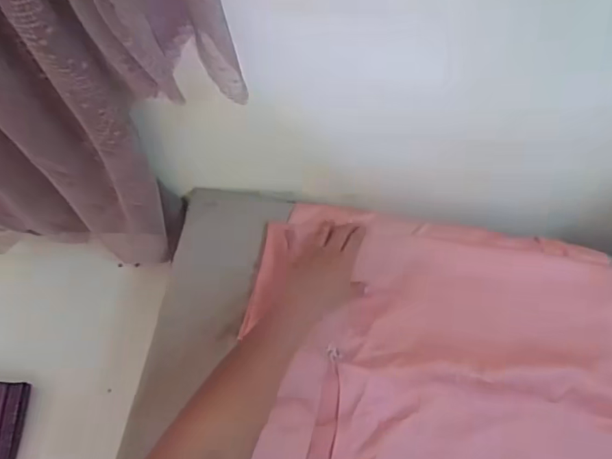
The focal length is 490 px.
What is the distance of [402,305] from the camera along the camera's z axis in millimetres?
596

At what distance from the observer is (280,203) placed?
706 millimetres

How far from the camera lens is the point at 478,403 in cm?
52.5

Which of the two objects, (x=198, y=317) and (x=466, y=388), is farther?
(x=198, y=317)

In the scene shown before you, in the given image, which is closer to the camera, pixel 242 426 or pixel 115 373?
pixel 242 426

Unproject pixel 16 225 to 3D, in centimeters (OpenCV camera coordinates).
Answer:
(-39.6, 0.1, 71.5)

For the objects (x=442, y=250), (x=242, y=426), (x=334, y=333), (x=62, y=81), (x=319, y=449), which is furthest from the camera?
(x=442, y=250)

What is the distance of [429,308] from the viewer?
1.941 feet

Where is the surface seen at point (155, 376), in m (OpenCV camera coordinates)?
(-0.176, 0.177, 0.577)

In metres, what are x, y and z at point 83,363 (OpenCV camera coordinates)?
(-0.320, 0.198, 0.714)

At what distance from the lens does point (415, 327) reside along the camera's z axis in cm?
58.1

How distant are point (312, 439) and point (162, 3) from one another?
0.44 metres

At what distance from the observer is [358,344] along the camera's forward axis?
0.57 metres

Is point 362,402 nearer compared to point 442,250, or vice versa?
point 362,402

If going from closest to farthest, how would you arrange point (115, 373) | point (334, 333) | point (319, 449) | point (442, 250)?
point (319, 449) → point (334, 333) → point (442, 250) → point (115, 373)

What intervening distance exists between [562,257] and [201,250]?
470 mm

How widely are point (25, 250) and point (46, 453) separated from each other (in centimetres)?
29.2

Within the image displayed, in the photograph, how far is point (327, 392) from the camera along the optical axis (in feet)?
1.80

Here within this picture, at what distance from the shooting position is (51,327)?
28.35 inches

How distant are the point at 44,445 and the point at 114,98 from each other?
19.26 inches

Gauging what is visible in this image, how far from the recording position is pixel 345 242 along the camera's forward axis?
0.60 metres

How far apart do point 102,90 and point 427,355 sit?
1.402ft

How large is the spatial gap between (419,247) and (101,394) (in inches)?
19.67
